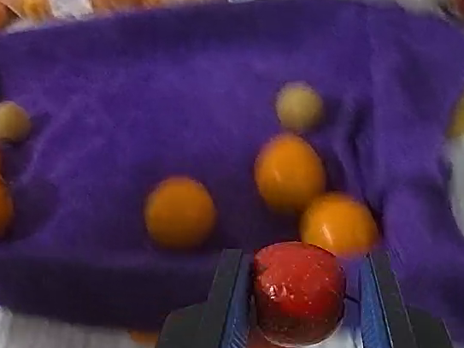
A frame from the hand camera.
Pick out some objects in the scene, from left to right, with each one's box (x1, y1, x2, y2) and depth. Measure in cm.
orange fruit: [144, 177, 216, 250], 23.3 cm
orange fruit: [254, 133, 326, 214], 24.0 cm
small yellowish-brown fruit: [276, 82, 324, 133], 28.2 cm
orange fruit: [300, 193, 380, 257], 21.1 cm

